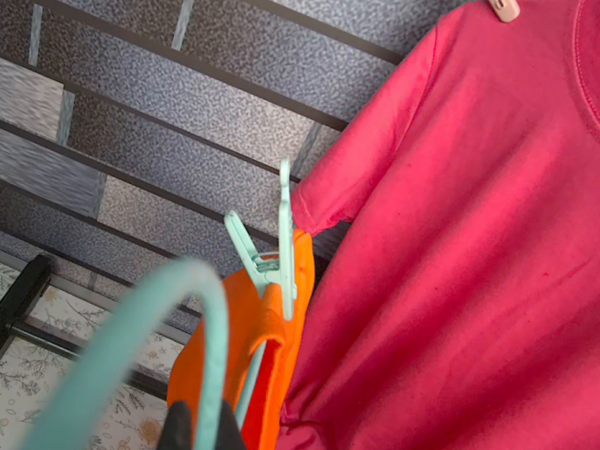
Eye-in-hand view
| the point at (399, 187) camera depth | 43 cm. |
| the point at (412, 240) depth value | 44 cm. |
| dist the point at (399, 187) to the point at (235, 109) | 20 cm. |
